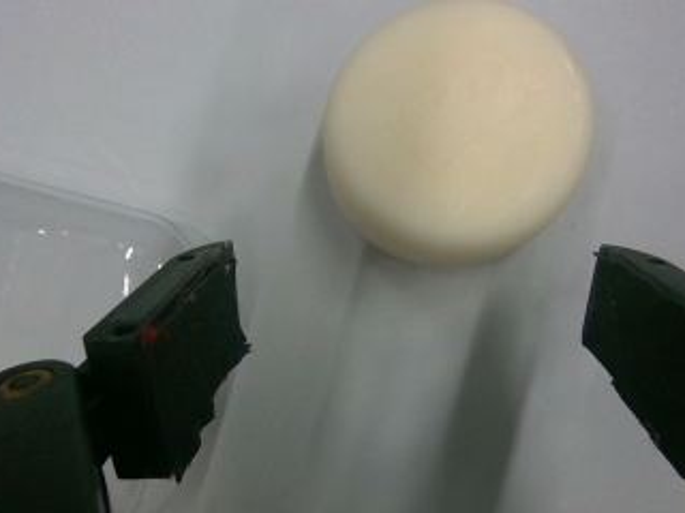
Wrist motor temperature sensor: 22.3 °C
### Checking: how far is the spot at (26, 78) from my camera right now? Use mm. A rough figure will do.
Around 172mm.

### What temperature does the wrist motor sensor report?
The wrist motor sensor reports a temperature of 22.3 °C.

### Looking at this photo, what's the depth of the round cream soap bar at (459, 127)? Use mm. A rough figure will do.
Around 105mm.

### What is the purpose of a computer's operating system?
An operating system manages a computer's hardware and provides services to the programs that run on it.

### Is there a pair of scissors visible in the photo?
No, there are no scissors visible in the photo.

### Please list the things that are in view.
Round cream object, clear plastic container, dark gripper jaws, pale surface

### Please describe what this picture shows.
The picture shows a smooth, round, cream-coloured object on a pale surface, with the dark jaws of a gripper on either side and part of a clear plastic container at the left.

